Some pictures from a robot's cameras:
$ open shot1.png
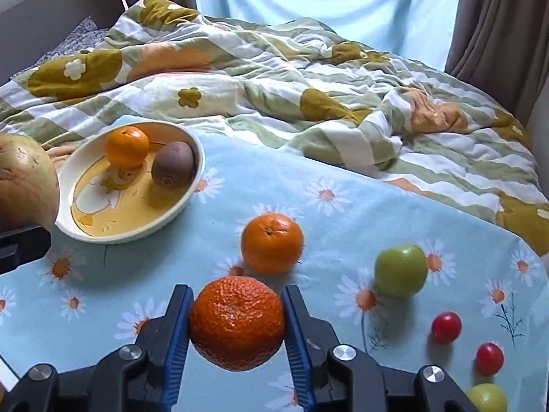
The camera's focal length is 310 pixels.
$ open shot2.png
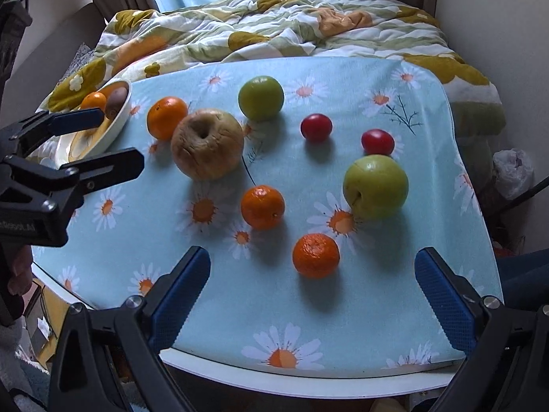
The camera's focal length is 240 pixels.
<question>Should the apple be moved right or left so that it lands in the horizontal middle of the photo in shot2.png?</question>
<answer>Left.</answer>
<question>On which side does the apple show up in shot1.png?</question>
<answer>Left.</answer>
